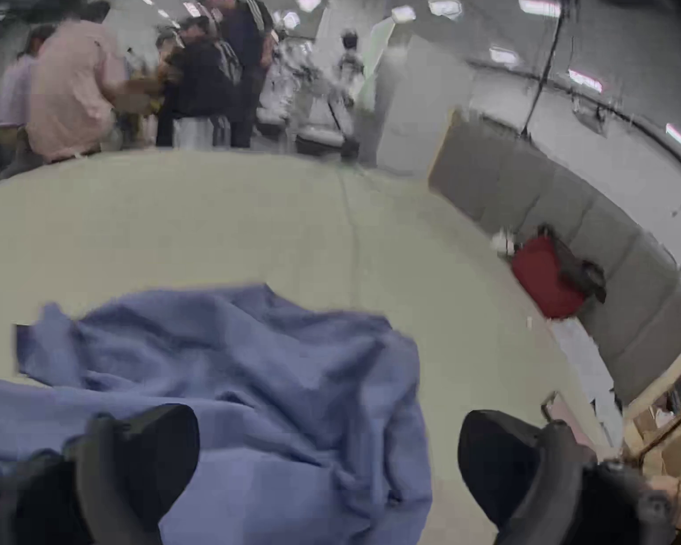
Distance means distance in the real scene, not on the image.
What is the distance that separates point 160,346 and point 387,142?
3207 mm

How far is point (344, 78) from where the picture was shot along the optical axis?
2.160 meters

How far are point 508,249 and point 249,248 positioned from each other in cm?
69.7

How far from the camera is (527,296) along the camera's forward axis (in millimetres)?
540

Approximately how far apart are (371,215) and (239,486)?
0.544 m

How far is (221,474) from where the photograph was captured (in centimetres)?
13.0

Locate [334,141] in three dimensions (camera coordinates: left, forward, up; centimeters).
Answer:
(5.2, 255.2, 145.4)

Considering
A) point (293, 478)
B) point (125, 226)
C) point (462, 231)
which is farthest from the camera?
point (462, 231)

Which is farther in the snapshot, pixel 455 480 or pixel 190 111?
pixel 190 111

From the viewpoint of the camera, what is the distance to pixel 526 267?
1.844 feet

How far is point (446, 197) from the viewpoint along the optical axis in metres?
0.960

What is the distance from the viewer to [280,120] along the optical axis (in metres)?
3.014

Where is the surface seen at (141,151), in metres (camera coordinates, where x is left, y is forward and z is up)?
(0.619, 0.574, 0.403)

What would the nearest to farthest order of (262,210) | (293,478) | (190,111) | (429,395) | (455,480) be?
(293,478) < (455,480) < (429,395) < (262,210) < (190,111)

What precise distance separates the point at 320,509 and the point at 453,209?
976mm

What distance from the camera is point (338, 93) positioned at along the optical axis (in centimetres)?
233.0

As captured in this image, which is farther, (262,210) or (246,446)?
(262,210)

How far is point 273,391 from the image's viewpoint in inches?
6.91

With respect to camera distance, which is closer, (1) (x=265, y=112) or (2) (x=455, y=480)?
(2) (x=455, y=480)

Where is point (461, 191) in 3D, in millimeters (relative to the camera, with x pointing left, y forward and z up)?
(-473, 887, 324)

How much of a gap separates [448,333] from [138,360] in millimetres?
379

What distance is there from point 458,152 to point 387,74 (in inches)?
102.45

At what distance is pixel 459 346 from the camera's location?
1.067 feet
